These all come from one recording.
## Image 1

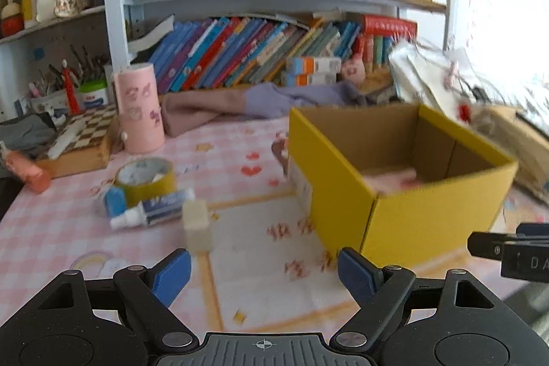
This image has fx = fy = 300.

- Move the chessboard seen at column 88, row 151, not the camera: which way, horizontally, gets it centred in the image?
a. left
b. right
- b
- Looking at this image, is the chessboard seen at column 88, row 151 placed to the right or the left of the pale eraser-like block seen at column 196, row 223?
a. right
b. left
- b
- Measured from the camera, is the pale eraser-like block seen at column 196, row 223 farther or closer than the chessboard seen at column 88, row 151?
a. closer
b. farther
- a
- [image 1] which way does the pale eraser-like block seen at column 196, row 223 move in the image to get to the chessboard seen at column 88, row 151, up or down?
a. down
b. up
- b
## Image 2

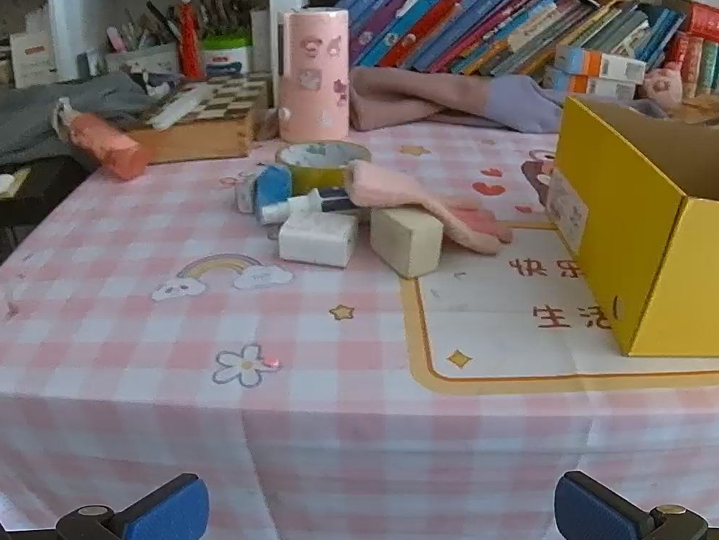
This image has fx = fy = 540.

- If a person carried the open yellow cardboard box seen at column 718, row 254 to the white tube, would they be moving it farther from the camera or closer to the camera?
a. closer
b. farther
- b
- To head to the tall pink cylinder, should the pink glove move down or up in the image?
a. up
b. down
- a
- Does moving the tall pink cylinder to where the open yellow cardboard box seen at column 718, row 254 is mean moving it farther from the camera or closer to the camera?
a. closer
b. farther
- a
